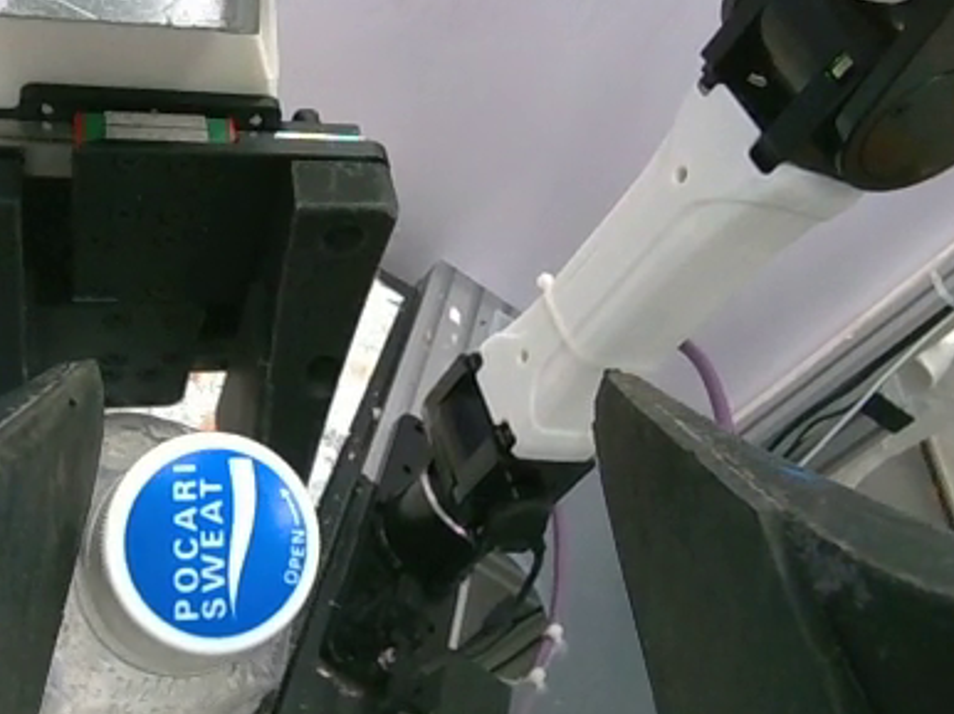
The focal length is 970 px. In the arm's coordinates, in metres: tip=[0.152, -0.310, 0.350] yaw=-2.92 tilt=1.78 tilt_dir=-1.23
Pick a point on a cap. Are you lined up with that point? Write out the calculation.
Cap: at (206, 532)
Spot straight below the gripper: below the image
Gap right in the image ≈ -0.017 m
Gap up in the image ≈ -0.029 m (measured in the arm's xy plane; from this camera angle, the point appears above the landing spot)
Image right, in the arm's axes = (cos(yaw), sin(yaw)) = (cos(-2.92), sin(-2.92)) = (-0.976, -0.220)
Image up, in the arm's axes = (-sin(yaw), cos(yaw)) = (0.220, -0.976)
Move = gap right × image right + gap up × image up = -0.017 × (-0.976, -0.220) + (-0.029) × (0.220, -0.976) = (0.010, 0.032) m
Target = tip + move = (0.152, -0.310) + (0.010, 0.032) = (0.162, -0.278) m
Length of the move = √(0.010² + 0.032²) = 0.034 m
Lined up (within 0.02 m)? 0.034 ≥ 0.02, so no
